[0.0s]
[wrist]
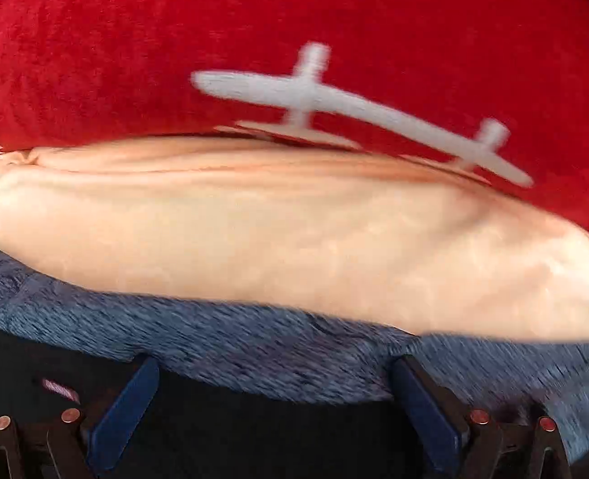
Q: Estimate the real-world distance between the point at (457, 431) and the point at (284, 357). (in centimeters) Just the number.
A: 7.9
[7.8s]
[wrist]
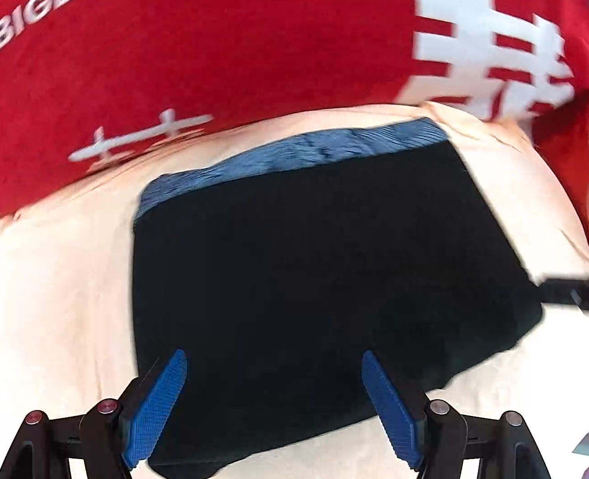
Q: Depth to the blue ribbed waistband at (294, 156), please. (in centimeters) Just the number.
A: 21.6
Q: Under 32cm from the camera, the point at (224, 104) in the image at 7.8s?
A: yep
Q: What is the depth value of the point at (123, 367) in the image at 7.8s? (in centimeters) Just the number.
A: 18.4
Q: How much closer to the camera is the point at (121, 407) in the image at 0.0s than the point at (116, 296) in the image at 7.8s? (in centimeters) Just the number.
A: 14.3
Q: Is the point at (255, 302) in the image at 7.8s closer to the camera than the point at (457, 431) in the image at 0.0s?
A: nope
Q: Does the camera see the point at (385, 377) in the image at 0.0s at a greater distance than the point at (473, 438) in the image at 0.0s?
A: yep
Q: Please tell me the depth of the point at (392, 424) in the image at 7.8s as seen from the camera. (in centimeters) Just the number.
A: 7.3
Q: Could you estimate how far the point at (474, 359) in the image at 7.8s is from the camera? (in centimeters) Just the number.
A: 13.7
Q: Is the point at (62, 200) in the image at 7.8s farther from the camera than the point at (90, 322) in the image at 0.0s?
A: yep
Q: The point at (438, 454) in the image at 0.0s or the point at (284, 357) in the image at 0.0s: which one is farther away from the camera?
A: point at (284, 357) in the image at 0.0s
